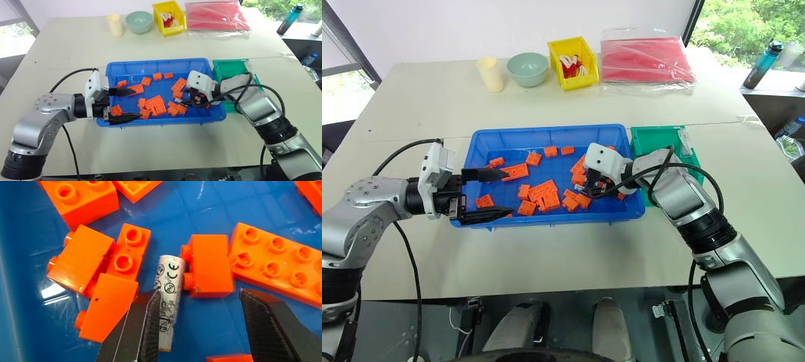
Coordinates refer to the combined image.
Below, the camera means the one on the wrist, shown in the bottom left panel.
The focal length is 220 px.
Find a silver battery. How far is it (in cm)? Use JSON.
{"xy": [167, 300], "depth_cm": 10.9}
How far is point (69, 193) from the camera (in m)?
0.110
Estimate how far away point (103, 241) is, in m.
0.108
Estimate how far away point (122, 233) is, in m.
0.115
